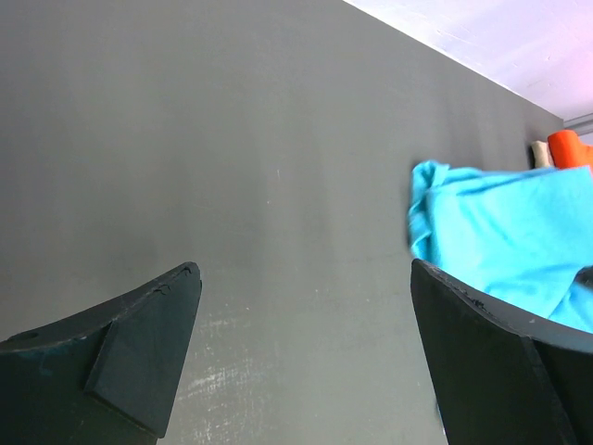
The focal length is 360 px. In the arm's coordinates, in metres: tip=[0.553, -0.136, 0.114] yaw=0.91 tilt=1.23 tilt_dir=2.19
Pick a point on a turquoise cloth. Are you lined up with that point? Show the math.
Turquoise cloth: at (511, 234)
Spot straight below the gripper: (212, 284)
Error right in the image ≈ 0.297 m
Error up in the image ≈ 0.064 m
Image right, in the arm's axes = (cos(yaw), sin(yaw)) = (cos(0.91), sin(0.91)) = (0.614, 0.790)
Image up, in the arm's axes = (-sin(yaw), cos(yaw)) = (-0.790, 0.614)
Move = error right · image right + error up · image up = 0.297 · (0.614, 0.790) + 0.064 · (-0.790, 0.614) = (0.132, 0.274) m
Goal = tip + move = (0.553, -0.136) + (0.132, 0.274) = (0.685, 0.138) m
Length of the move = √(0.132² + 0.274²) = 0.304 m
Lined up (within 0.02 m)? 0.304 ≥ 0.02, so no
